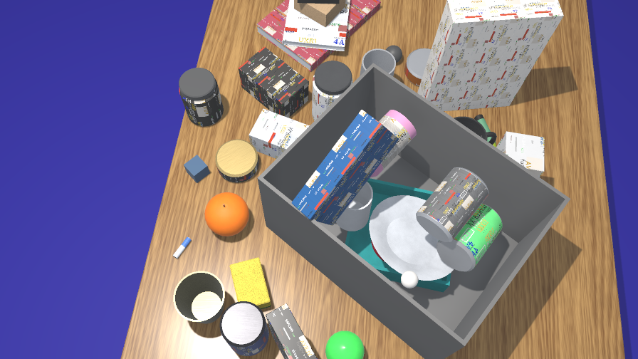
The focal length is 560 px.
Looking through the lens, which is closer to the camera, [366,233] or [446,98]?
[366,233]

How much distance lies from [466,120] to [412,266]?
308mm

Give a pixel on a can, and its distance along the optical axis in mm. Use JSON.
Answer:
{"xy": [471, 240], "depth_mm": 944}

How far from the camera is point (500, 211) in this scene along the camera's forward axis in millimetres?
1053

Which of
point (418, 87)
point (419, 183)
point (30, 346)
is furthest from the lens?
point (30, 346)

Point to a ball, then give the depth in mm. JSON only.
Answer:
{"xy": [344, 346], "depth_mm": 939}

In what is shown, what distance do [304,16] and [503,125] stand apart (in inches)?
19.69

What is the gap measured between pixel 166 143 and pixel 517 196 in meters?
1.338

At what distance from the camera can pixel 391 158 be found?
3.172 ft

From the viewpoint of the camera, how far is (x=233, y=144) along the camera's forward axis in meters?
1.133

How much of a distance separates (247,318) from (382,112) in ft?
1.517

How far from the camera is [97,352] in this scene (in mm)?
1672

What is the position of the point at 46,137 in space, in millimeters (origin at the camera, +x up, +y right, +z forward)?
(149, -957, 1976)

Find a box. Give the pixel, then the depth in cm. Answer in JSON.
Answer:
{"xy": [486, 51], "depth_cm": 103.8}

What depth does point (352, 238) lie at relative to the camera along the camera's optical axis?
1.084m

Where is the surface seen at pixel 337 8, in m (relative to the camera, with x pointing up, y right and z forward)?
(0.379, 0.040, 1.251)

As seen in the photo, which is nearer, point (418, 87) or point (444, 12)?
point (444, 12)

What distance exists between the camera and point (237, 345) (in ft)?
2.939

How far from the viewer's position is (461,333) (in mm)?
882

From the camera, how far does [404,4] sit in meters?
1.343
